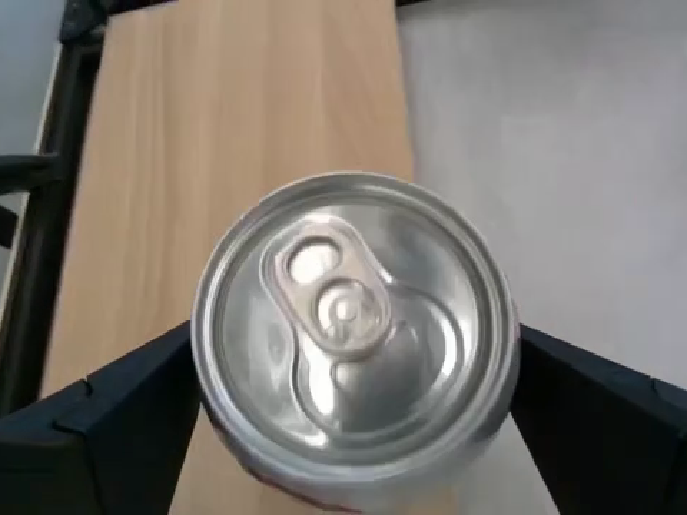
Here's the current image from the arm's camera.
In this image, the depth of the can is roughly 8 cm.
